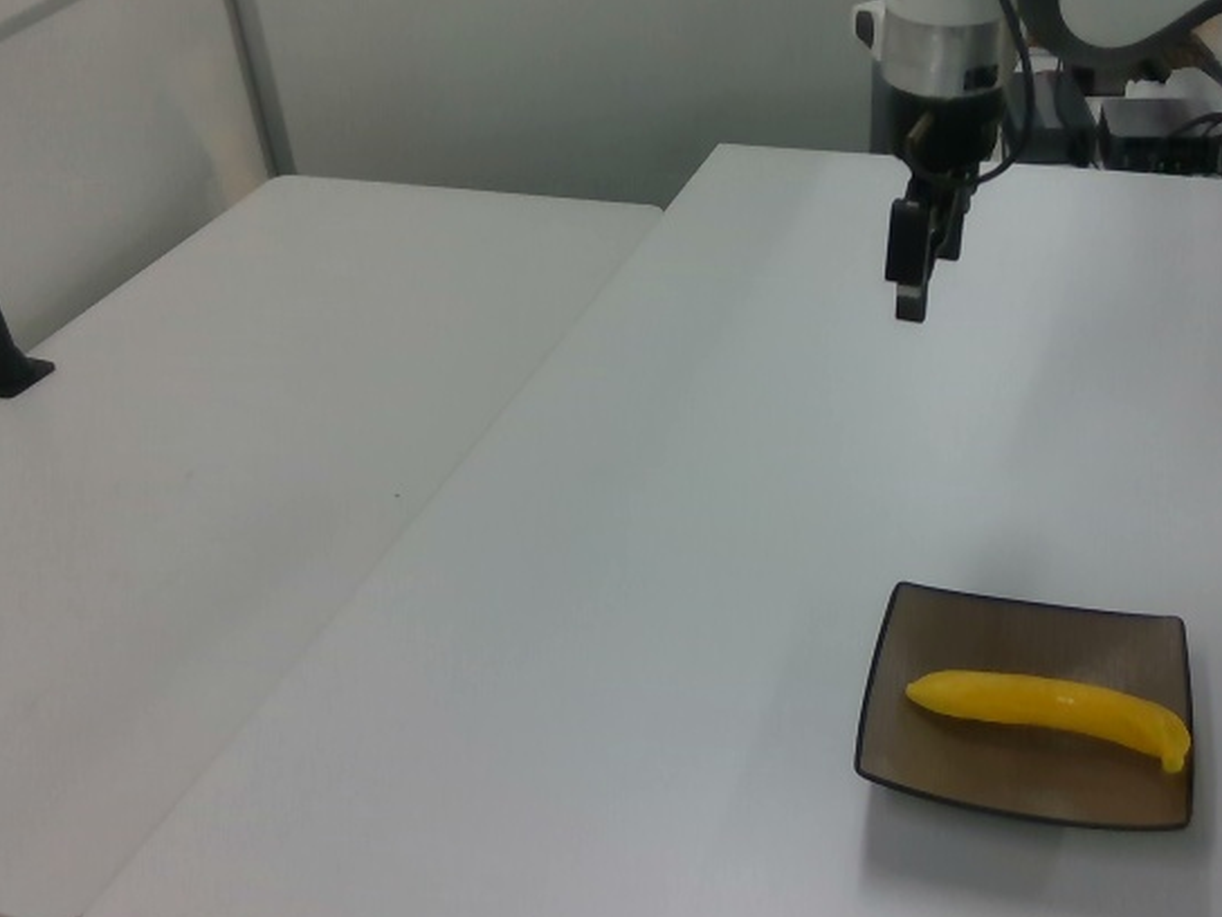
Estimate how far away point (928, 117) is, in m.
0.93
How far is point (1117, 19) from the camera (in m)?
0.77
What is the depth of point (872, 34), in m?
0.95
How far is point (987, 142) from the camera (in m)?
0.94
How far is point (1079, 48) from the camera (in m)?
0.79
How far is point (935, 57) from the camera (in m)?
0.89
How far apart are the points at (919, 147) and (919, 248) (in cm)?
6.8
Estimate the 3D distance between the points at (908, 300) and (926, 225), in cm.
7.2
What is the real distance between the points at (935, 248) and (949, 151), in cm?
7.1
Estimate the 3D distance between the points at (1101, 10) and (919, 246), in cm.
21.8
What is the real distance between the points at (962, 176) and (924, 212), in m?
0.08
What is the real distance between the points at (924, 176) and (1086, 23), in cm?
19.3
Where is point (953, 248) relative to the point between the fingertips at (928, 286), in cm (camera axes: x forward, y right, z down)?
2.0, 2.4, -3.3
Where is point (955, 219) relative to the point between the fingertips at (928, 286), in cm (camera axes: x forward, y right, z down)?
0.4, 2.2, -5.2
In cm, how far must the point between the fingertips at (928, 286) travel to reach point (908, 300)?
6.0
